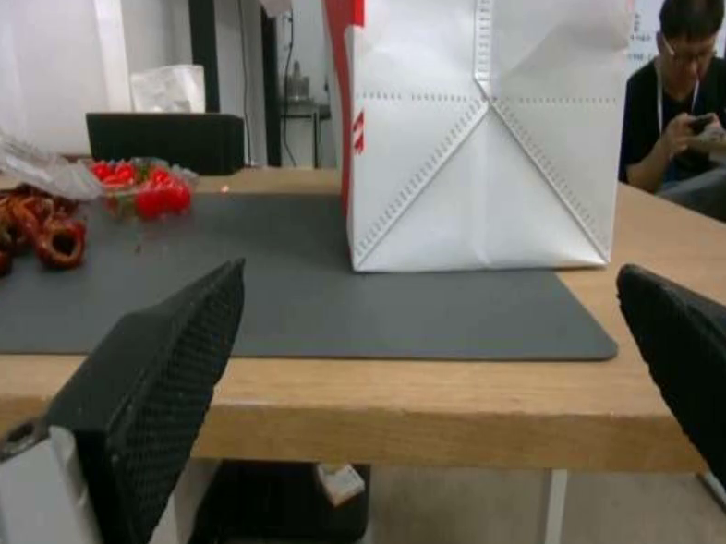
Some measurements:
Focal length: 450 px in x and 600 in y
Query: What's the spatial distance between the bag at <491, 151> and the point at <98, 378> (centimeters)?
Result: Roughly 28.8 centimeters.
Query: Need the closer of the bag at <491, 151> and the point at <718, 150> to the camera.
Result: The bag at <491, 151>.
Query: Which of the point at <549, 526> and the point at <402, 197> is the camera farther from?
Result: The point at <549, 526>.
Query: camera to the point at <163, 336> distance pls
(in centimeters)
Result: Roughly 8.6 centimeters.
Query: Ranking the point at <98, 378> and the point at <538, 148> by distance from the camera, which comes out farther?
Result: The point at <538, 148>.
Query: What's the camera depth reading for the point at <558, 73> (centimeters)?
Result: Roughly 30.4 centimeters.
